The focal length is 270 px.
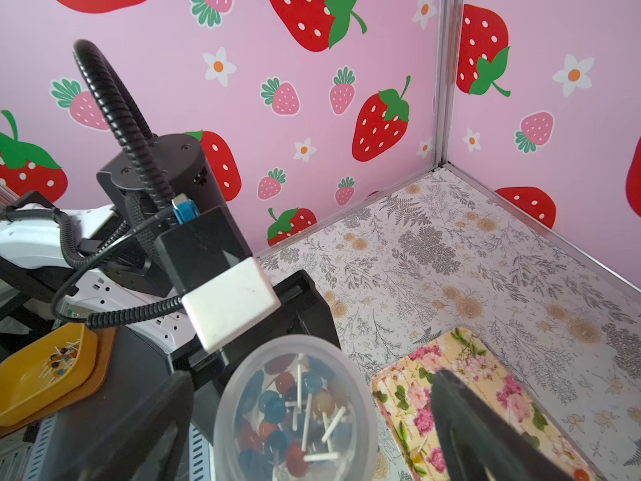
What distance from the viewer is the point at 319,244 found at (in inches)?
29.97

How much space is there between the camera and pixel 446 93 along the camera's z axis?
734 millimetres

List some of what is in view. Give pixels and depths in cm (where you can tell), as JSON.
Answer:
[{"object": "candies", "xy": [296, 421]}, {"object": "yellow dish", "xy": [37, 375], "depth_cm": 68.8}]

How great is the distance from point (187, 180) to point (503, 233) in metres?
0.70

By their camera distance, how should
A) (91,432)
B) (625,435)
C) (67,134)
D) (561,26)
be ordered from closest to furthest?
(625,435)
(561,26)
(67,134)
(91,432)

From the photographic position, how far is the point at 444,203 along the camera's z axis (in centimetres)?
74.5

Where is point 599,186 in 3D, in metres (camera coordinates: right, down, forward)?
(0.510, -0.091, 0.512)

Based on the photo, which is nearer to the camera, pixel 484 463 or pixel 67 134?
pixel 484 463

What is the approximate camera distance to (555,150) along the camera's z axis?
55.8 cm

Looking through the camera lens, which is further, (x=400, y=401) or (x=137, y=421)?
(x=400, y=401)

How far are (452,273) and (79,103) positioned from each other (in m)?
0.81

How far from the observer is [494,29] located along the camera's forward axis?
0.56 m

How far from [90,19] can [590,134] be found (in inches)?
34.39

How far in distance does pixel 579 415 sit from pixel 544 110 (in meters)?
0.50

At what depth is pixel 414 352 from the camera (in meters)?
0.52

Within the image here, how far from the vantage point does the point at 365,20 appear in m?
0.57

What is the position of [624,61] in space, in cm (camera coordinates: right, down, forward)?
(45.0, -24.7, 41.3)

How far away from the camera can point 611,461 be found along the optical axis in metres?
0.39
